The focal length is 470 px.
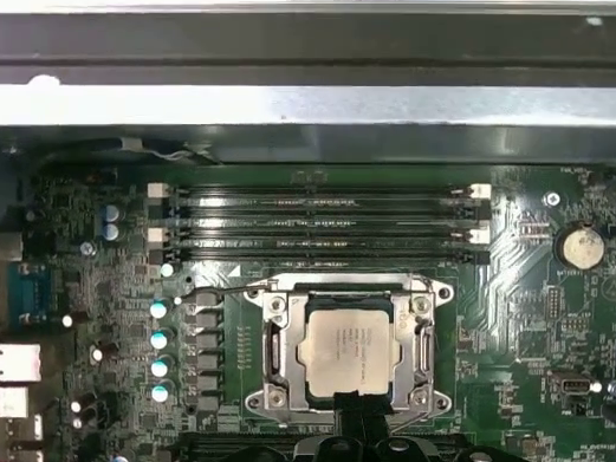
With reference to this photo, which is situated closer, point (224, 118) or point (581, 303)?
point (224, 118)

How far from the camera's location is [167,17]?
82 millimetres

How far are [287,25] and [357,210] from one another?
0.155m

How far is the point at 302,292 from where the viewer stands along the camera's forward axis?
230 mm

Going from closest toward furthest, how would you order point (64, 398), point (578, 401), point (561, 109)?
point (561, 109) → point (578, 401) → point (64, 398)

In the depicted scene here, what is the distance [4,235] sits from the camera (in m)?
0.218

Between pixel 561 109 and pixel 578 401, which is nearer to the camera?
pixel 561 109

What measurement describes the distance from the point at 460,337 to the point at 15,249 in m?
0.215

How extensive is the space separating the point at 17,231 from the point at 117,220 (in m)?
0.043

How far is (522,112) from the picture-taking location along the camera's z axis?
3.18 inches

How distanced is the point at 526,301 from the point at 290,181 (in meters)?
0.134

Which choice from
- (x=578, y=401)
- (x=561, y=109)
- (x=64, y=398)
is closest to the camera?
(x=561, y=109)

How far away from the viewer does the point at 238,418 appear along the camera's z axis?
0.791 feet

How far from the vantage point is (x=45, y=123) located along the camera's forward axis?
0.085 m

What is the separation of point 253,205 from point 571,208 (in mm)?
159

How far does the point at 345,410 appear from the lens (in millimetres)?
147

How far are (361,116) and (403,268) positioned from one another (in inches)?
6.27

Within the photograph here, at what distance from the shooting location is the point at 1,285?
22.7 cm

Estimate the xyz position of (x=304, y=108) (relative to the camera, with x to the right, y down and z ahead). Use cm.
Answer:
(-0.1, -2.2, 8.2)

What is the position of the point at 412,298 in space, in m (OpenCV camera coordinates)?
(0.051, 0.033, 0.227)

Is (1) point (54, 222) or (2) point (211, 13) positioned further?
(1) point (54, 222)

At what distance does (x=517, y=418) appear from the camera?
233mm

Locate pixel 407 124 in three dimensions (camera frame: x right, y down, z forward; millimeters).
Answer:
(18, -19, 83)
